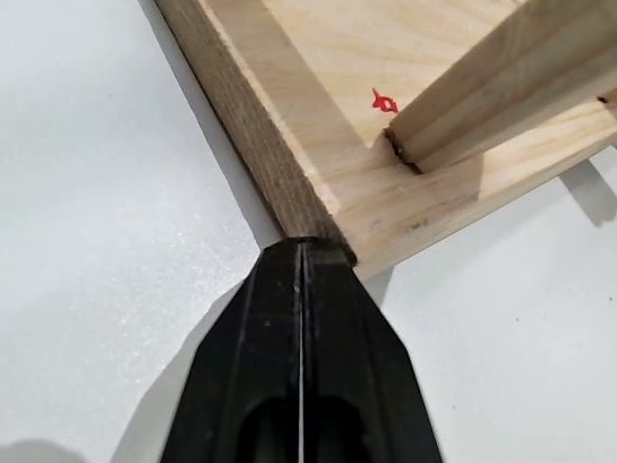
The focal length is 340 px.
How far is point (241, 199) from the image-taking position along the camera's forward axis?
4.42 inches

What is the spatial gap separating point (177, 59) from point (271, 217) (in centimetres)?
7.2

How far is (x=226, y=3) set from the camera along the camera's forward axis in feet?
0.364

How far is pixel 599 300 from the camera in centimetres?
14.9

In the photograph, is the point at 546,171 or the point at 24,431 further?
the point at 546,171

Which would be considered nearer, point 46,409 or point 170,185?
point 46,409

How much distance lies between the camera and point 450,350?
4.23 inches

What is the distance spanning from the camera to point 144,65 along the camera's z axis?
0.402 feet

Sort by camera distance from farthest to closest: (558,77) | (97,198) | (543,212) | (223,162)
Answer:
1. (543,212)
2. (223,162)
3. (97,198)
4. (558,77)

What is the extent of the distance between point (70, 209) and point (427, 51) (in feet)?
0.445

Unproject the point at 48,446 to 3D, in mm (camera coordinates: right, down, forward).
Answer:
(-55, 45, 70)

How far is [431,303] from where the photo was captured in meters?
0.112

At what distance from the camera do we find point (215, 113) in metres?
0.124

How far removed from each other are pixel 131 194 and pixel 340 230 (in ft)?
0.204

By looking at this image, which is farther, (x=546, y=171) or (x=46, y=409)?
(x=546, y=171)

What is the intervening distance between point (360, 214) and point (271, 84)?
4.6cm

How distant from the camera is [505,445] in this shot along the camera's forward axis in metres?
0.101

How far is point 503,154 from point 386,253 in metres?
0.062

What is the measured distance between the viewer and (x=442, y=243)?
0.128m

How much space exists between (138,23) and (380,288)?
13.2 cm

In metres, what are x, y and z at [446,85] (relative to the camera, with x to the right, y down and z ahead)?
(0.034, -0.036, 0.085)

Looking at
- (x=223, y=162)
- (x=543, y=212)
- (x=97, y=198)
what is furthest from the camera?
(x=543, y=212)

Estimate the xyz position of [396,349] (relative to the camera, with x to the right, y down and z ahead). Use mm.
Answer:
(15, 21, 60)
